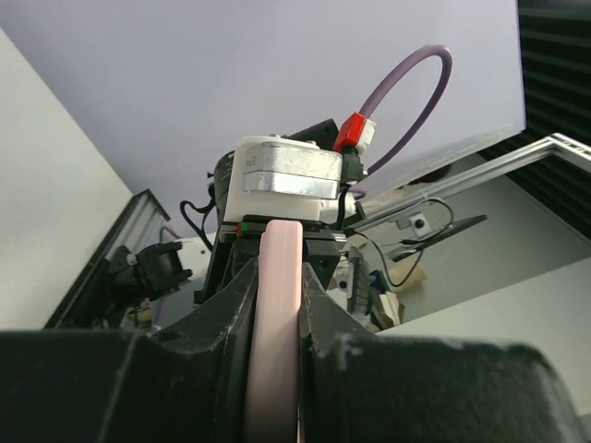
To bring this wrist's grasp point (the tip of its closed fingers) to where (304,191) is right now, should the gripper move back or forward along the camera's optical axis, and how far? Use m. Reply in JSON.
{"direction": "forward", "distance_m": 0.021}

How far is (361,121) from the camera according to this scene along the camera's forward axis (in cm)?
19.4

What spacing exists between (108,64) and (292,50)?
36.4cm

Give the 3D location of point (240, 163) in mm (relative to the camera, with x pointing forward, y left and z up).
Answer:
(188, 27, 32)

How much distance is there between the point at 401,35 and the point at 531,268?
2.655m

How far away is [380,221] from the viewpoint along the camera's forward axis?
877 mm

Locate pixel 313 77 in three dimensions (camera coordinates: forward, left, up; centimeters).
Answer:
(77.7, -4.3, 31.9)

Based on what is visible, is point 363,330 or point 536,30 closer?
point 363,330

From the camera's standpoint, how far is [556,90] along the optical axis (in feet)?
8.619

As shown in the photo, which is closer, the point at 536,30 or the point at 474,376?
the point at 474,376

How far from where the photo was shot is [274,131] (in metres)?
0.831

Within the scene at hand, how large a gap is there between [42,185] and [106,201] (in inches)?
5.55

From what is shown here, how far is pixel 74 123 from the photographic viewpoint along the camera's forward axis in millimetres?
702

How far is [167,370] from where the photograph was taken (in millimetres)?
44

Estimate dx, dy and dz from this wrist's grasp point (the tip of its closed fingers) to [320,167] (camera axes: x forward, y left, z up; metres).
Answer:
(0.024, -0.018, 0.045)

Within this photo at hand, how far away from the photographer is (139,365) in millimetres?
37

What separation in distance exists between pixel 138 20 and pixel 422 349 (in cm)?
80.7

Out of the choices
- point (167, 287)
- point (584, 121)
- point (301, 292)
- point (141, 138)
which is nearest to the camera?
point (301, 292)

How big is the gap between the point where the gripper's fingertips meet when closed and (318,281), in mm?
37

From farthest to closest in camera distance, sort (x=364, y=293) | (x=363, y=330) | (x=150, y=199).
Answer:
(x=364, y=293) → (x=150, y=199) → (x=363, y=330)

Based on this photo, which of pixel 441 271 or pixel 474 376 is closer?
pixel 474 376

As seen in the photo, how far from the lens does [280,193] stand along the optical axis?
0.553ft

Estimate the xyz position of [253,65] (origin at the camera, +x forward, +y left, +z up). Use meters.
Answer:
(0.745, 0.083, 0.331)

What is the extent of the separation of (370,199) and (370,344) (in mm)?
961

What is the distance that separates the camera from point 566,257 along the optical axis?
8.801 feet

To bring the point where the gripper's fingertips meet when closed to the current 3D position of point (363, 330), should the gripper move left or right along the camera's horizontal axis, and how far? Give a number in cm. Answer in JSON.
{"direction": "right", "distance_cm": 2.0}

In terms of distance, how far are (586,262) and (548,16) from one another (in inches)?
65.88
